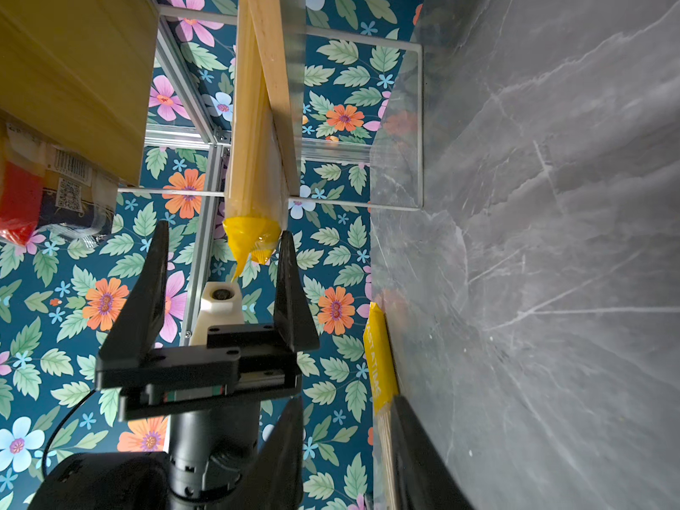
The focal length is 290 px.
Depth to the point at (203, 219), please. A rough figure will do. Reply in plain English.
The camera is 0.66m from the point at (203, 219).

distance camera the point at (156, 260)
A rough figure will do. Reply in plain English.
The depth is 0.18m.

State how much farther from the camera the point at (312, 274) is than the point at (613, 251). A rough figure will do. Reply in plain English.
Depth difference is 0.57m.

